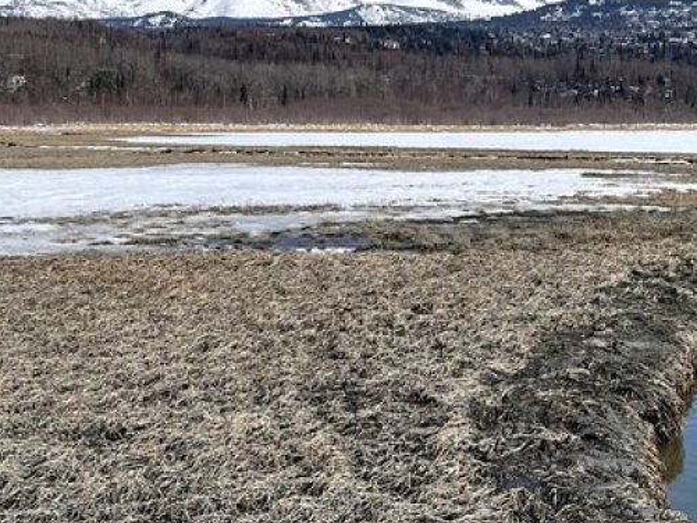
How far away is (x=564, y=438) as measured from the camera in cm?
998

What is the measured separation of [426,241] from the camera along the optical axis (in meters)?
25.9

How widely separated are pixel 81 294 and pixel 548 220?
1693 centimetres

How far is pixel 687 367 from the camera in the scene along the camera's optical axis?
14.3m

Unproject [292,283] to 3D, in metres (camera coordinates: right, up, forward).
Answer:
(-1.08, -0.42, 19.02)

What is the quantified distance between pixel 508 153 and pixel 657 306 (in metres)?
54.6

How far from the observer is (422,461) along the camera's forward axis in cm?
908

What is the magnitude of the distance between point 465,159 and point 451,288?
46381mm

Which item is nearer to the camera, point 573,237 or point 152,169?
point 573,237

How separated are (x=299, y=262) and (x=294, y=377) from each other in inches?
385

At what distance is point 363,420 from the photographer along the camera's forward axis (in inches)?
410

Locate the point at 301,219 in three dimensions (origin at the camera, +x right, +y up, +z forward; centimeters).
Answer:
(-152, 138, 3125)

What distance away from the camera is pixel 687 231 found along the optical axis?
1072 inches

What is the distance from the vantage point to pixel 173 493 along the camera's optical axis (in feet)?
27.5

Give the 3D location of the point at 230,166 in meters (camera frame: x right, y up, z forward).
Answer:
(-6.92, 5.59, 56.72)

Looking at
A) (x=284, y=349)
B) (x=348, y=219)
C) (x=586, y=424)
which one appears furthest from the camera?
(x=348, y=219)

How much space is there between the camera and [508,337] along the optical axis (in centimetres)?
1417

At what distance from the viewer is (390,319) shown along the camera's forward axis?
15554 mm

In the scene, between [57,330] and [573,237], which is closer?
[57,330]

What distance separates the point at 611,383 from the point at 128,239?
1691 cm

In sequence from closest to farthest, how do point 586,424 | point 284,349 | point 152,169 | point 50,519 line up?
point 50,519 < point 586,424 < point 284,349 < point 152,169

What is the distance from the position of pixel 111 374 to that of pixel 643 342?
7793 millimetres

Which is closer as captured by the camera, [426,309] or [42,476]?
[42,476]
